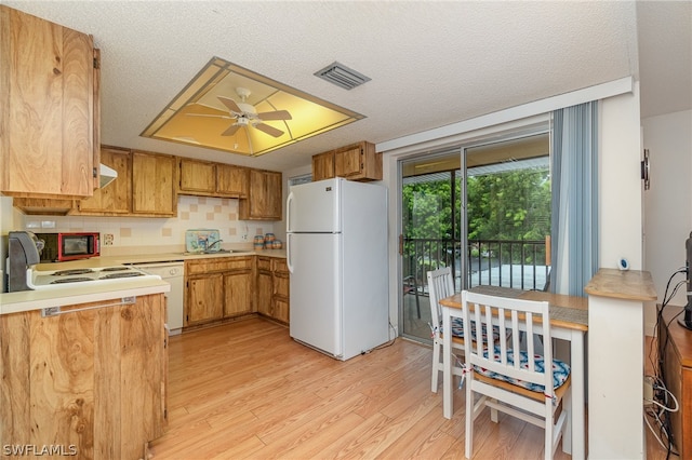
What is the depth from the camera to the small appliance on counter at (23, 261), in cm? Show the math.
Edges: (25, 230), (21, 291)
True size across the view ≈ 30.9 cm
Size in pixels = √((25 − 21)² + (291 − 230)²) = 61 px
Focal length ≈ 300 px
Depth = focal length × true size / size in pixels = 300 × 30.9 / 61 = 152.0 cm
